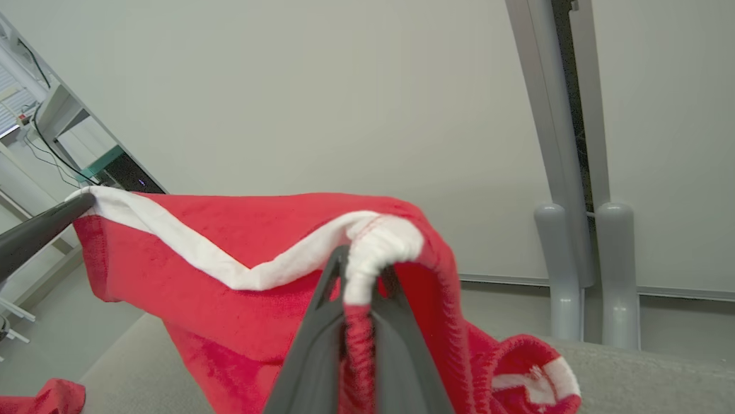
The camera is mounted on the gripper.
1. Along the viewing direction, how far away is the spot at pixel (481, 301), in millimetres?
I'd say 614 mm.
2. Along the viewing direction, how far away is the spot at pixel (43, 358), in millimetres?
I'd say 1440 mm.
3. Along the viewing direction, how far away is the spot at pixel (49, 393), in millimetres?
I'd say 352 mm.
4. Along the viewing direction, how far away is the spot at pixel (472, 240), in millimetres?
I'd say 567 mm.
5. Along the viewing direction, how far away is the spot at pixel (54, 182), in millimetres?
I'd say 2208 mm.
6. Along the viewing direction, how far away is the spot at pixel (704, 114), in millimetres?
I'd say 315 mm.
